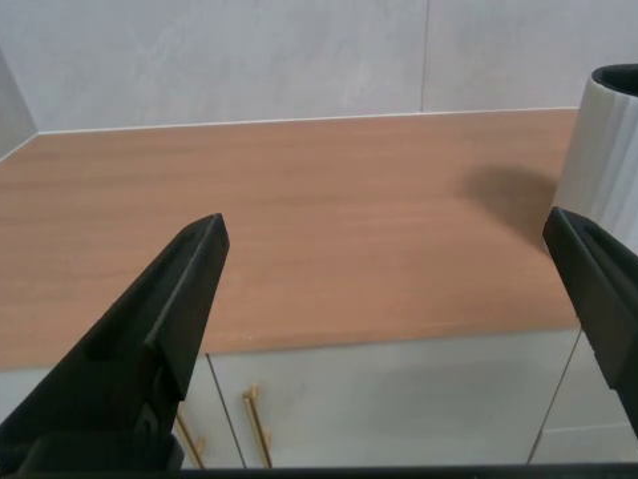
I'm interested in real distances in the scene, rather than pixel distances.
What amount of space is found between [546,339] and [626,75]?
0.273 meters

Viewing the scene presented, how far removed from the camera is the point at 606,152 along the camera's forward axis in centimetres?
36.9

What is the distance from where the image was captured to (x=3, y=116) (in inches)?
31.31

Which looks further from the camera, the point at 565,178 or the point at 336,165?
the point at 336,165

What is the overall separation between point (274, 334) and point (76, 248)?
299 mm

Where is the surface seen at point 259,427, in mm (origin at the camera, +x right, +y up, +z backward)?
(-66, -212, -491)

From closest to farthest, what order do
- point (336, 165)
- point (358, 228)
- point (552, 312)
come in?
point (552, 312) → point (358, 228) → point (336, 165)

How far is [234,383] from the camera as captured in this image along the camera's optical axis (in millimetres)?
454

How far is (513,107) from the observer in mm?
863

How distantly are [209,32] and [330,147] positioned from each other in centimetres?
30.5

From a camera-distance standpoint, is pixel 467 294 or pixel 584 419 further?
pixel 584 419

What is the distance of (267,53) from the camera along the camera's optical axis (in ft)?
2.666

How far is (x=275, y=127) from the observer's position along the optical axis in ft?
2.763

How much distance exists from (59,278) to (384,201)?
15.89 inches

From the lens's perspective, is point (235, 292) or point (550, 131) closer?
point (235, 292)

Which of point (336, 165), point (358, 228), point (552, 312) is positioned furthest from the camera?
point (336, 165)

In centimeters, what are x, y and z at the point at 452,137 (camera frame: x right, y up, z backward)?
(24.2, 18.4, -76.3)

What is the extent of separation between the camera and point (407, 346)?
0.417 metres

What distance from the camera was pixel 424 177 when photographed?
642 millimetres

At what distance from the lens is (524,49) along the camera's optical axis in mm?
800

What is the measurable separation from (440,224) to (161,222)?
0.364 meters

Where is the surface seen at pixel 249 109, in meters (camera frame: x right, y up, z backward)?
(-0.136, 0.258, -0.875)

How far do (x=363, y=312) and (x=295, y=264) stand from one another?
10.8cm
